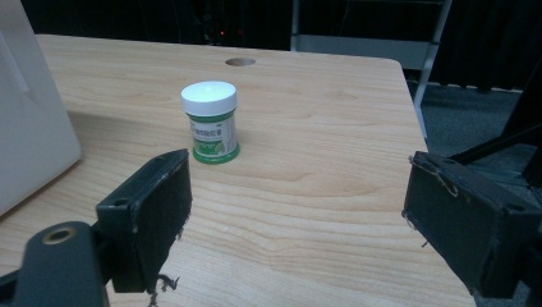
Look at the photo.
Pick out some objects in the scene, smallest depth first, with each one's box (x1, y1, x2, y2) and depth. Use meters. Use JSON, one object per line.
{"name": "white plastic box", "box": [0, 0, 81, 215], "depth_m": 0.184}
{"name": "green bottle with white lid", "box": [180, 81, 240, 164], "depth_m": 0.192}

